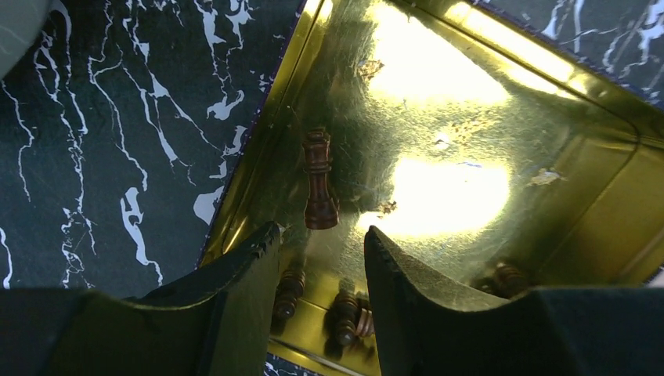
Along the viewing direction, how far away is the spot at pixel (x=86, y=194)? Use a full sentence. The spot at pixel (x=86, y=194) is at a depth of 7.8 inches.
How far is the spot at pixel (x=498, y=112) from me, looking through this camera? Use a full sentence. Relative to the camera, the spot at pixel (x=498, y=112) sits at a depth of 6.4 inches.
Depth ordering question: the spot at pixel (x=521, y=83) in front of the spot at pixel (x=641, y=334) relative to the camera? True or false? False
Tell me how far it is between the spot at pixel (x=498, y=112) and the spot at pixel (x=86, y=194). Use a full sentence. The distance from the spot at pixel (x=498, y=112) to the spot at pixel (x=86, y=194) is 9.1 inches.
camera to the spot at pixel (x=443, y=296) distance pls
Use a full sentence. The depth at the spot at pixel (x=443, y=296) is 2.8 inches.
